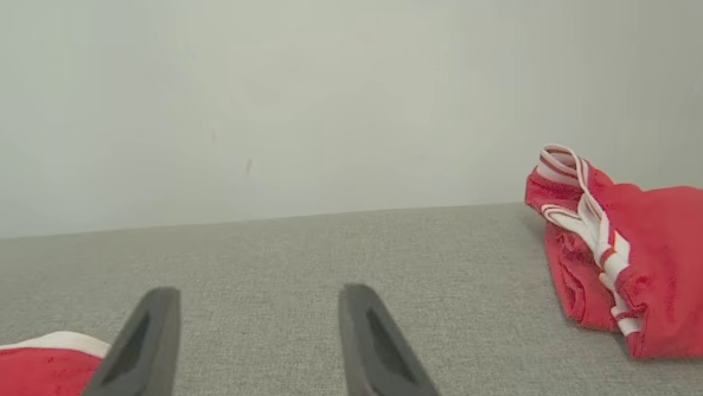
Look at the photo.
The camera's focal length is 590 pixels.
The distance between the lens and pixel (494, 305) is 32.6 centimetres.
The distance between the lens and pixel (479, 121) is 63.2 centimetres.
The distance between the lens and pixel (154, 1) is 58.9 centimetres.
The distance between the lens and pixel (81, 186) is 64.3 centimetres.
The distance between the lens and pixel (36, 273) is 37.5 centimetres.
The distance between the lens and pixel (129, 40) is 59.9 centimetres.
